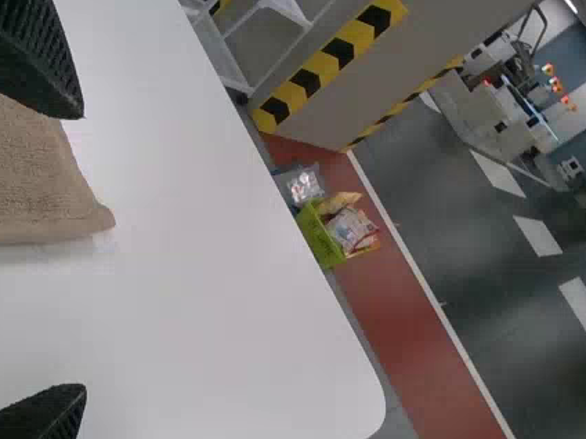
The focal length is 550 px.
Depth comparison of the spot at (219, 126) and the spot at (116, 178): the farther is the spot at (219, 126).
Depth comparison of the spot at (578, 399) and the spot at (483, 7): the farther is the spot at (578, 399).
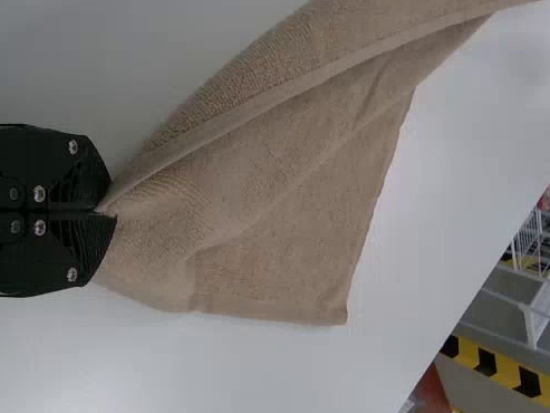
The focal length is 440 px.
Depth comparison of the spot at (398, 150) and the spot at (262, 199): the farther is the spot at (398, 150).
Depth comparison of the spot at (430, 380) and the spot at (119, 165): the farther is the spot at (430, 380).
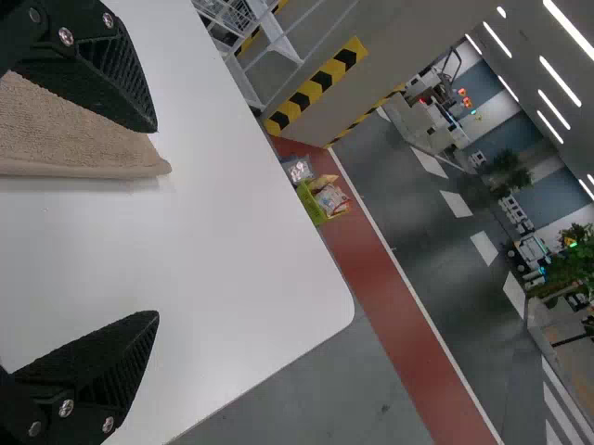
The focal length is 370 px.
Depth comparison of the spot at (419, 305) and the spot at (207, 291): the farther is the spot at (419, 305).
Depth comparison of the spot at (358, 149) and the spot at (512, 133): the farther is the spot at (512, 133).
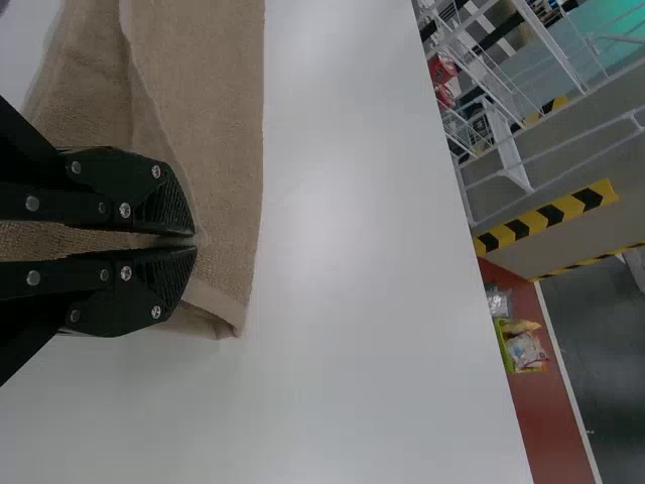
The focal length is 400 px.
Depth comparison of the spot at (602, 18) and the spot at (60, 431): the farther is the spot at (602, 18).
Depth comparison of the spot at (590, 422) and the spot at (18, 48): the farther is the spot at (590, 422).
